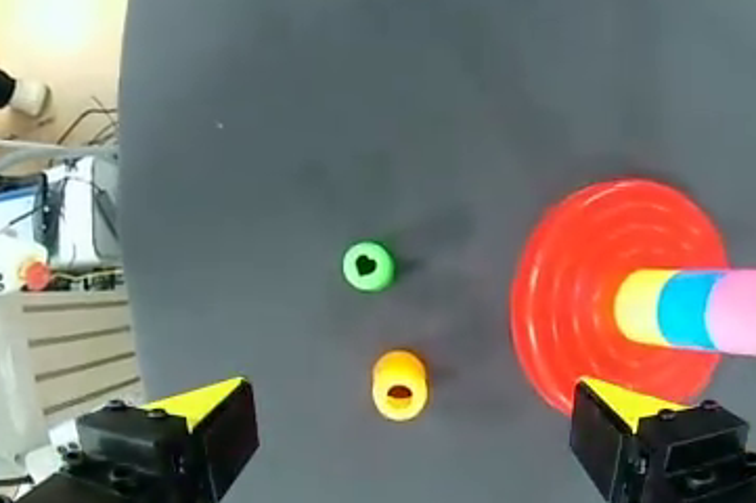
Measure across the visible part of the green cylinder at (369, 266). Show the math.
Physical span ≈ 2.8 cm
Edges: (342, 266), (396, 266)
Apparent span = 396 − 342 = 54 px
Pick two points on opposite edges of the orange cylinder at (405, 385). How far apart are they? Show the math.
Physical span ≈ 2.9 cm
Edges: (371, 385), (428, 385)
Apparent span = 428 − 371 = 57 px
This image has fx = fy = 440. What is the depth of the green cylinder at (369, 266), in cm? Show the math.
Distance = focal length × physical span ÷ apparent span = 440 × 2.8 ÷ 54 = 22.8 cm
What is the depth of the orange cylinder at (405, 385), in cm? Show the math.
Distance = focal length × physical span ÷ apparent span = 440 × 2.9 ÷ 57 = 22.4 cm
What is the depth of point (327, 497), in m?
0.256
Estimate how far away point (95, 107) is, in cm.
104.3
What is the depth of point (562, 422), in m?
0.268
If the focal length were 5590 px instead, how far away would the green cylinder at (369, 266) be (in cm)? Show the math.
Distance = focal length × physical span ÷ apparent span = 5590 × 2.8 ÷ 54 = 289.9 cm
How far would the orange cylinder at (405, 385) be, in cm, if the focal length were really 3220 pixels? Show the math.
Distance = focal length × physical span ÷ apparent span = 3220 × 2.9 ÷ 57 = 163.8 cm
